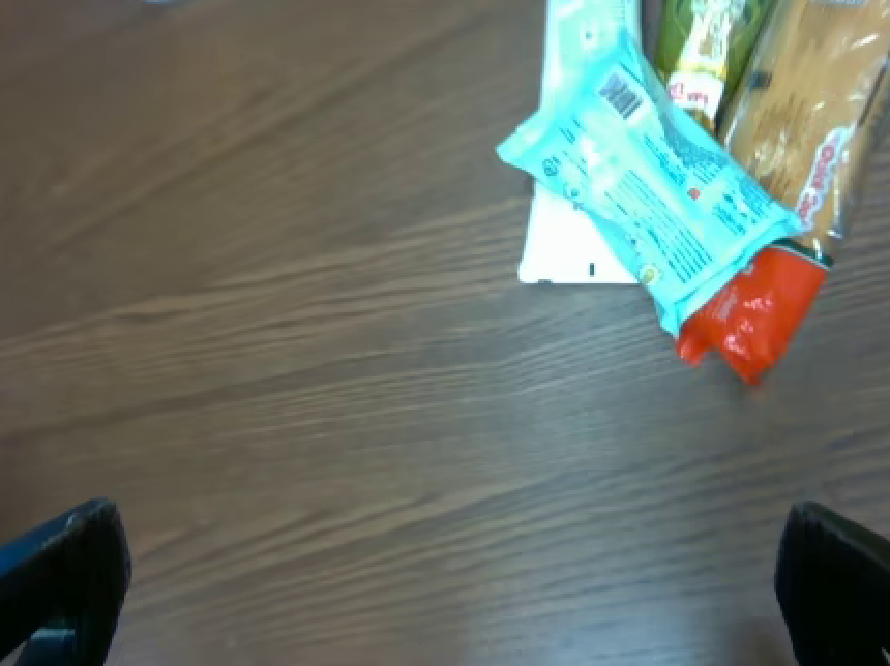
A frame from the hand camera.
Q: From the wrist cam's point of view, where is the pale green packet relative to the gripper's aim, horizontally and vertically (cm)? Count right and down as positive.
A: [+7.6, +0.0]
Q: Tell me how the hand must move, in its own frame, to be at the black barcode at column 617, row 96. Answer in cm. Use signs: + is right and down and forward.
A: [+7.7, -2.4, +25.3]
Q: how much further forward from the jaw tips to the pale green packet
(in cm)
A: 24.5
